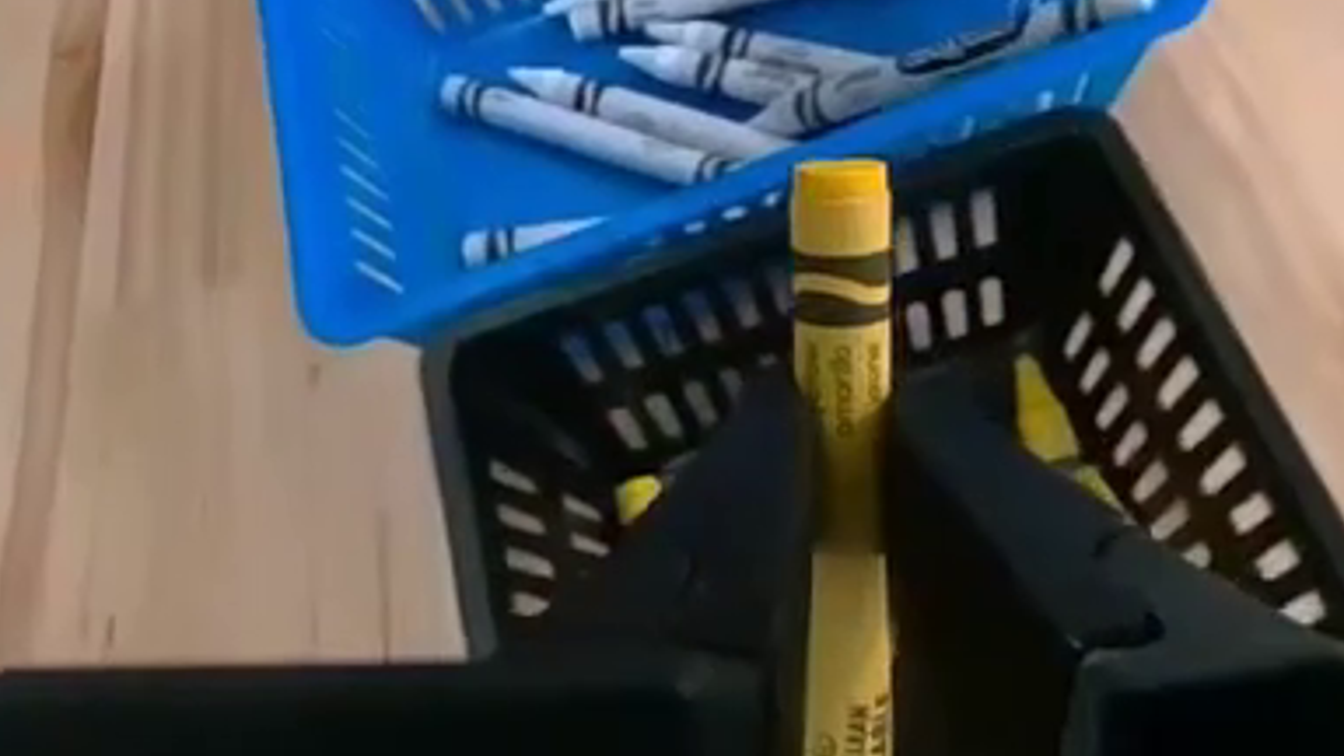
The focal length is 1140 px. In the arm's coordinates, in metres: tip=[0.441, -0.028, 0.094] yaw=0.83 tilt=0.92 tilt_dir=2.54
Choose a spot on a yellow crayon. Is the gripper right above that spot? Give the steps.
Yellow crayon: at (838, 355)
Where the gripper would land: (863, 422)
Error right in the picture ~ -0.001 m
Error up in the picture ~ 0.002 m
Picture right, in the arm's axes = (cos(yaw), sin(yaw)) = (cos(0.83), sin(0.83)) = (0.675, 0.738)
Picture up, in the arm's axes = (-sin(yaw), cos(yaw)) = (-0.738, 0.675)
Move = error right * picture right + error up * picture up = -0.001 * (0.675, 0.738) + 0.002 * (-0.738, 0.675) = (-0.002, 0.001) m
Goal = tip + move = (0.441, -0.028) + (-0.002, 0.001) = (0.439, -0.027) m
Length of the move = sqrt((-0.002)**2 + 0.001**2) = 0.002 m
Lined up (within 0.02 m)? 0.002 < 0.02, so yes
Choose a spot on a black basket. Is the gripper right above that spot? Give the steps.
Black basket: at (1170, 425)
Where the gripper would land: (863, 422)
Error right in the picture ~ 0.041 m
Error up in the picture ~ 0.022 m
Picture right, in the arm's axes = (cos(yaw), sin(yaw)) = (cos(0.83), sin(0.83)) = (0.675, 0.738)
Picture up, in the arm's axes = (-sin(yaw), cos(yaw)) = (-0.738, 0.675)
Move = error right * picture right + error up * picture up = 0.041 * (0.675, 0.738) + 0.022 * (-0.738, 0.675) = (0.011, 0.045) m
Goal = tip + move = (0.441, -0.028) + (0.011, 0.045) = (0.452, 0.017) m
Length of the move = sqrt(0.011**2 + 0.045**2) = 0.046 m
Lined up (within 0.02 m)? 0.046 >= 0.02, so no
